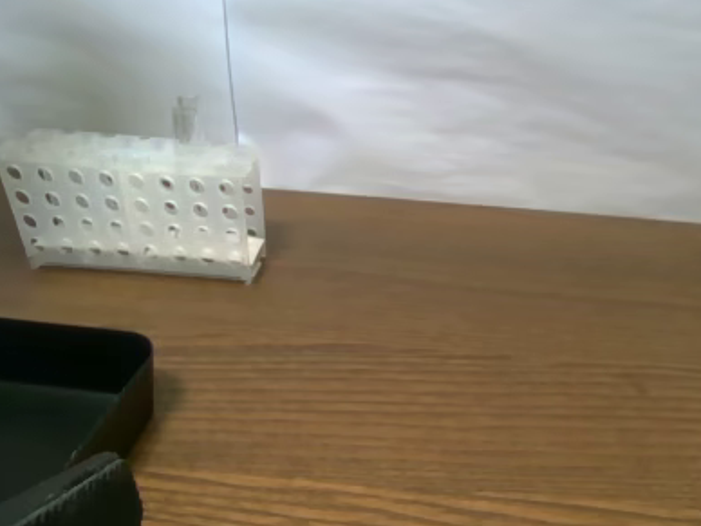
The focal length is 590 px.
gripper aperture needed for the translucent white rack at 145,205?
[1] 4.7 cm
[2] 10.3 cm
[2] 10.3 cm
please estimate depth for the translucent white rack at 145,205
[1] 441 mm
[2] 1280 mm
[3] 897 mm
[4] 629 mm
[1] 441 mm
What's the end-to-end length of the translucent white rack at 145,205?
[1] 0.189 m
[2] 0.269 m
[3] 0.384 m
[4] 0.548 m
[1] 0.189 m
